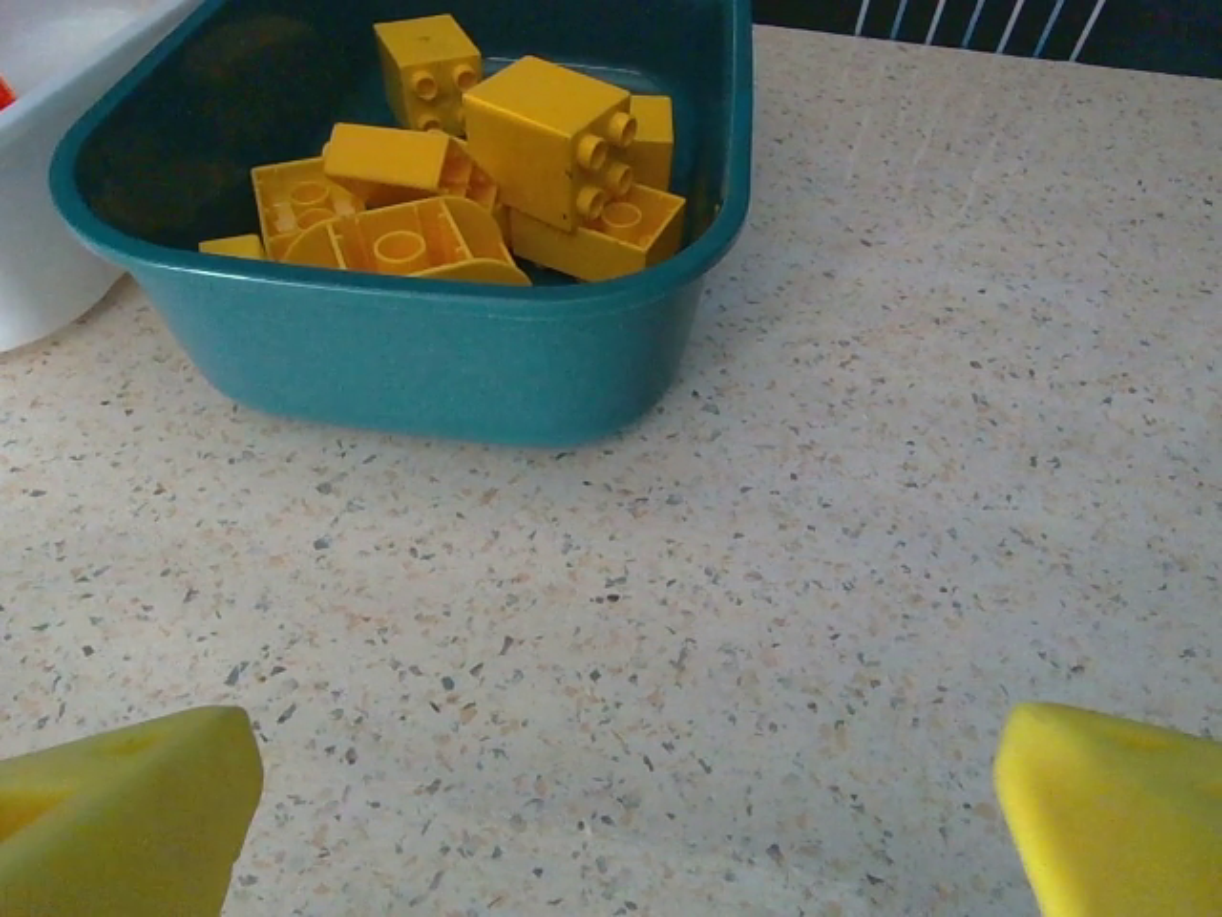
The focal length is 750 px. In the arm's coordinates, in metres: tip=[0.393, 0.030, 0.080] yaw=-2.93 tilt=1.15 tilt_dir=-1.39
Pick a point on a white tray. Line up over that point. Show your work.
White tray: at (39, 268)
Where the gripper would land: (601, 867)
Gap right in the picture ≈ -0.160 m
Gap up in the picture ≈ 0.142 m
Picture right, in the arm's axes = (cos(yaw), sin(yaw)) = (cos(-2.93), sin(-2.93)) = (-0.978, -0.210)
Picture up, in the arm's axes = (-sin(yaw), cos(yaw)) = (0.210, -0.978)
Move = gap right × picture right + gap up × picture up = -0.160 × (-0.978, -0.210) + 0.142 × (0.210, -0.978) = (0.186, -0.105) m
New position = tip + move = (0.393, 0.030) + (0.186, -0.105) = (0.579, -0.075) m
Distance to move = √(0.186² + (-0.105)²) = 0.214 m
Already lined up (within 0.02 m)? 0.214 ≥ 0.02, so no
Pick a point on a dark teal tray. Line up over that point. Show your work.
Dark teal tray: at (440, 363)
Where the gripper would land: (601, 867)
Gap right in the picture ≈ -0.039 m
Gap up in the picture ≈ 0.093 m
Picture right, in the arm's axes = (cos(yaw), sin(yaw)) = (cos(-2.93), sin(-2.93)) = (-0.978, -0.210)
Picture up, in the arm's axes = (-sin(yaw), cos(yaw)) = (0.210, -0.978)
Move = gap right × picture right + gap up × picture up = -0.039 × (-0.978, -0.210) + 0.093 × (0.210, -0.978) = (0.058, -0.083) m
New position = tip + move = (0.393, 0.030) + (0.058, -0.083) = (0.451, -0.053) m
Distance to move = √(0.058² + (-0.083)²) = 0.101 m
Already lined up (within 0.02 m)? 0.101 ≥ 0.02, so no
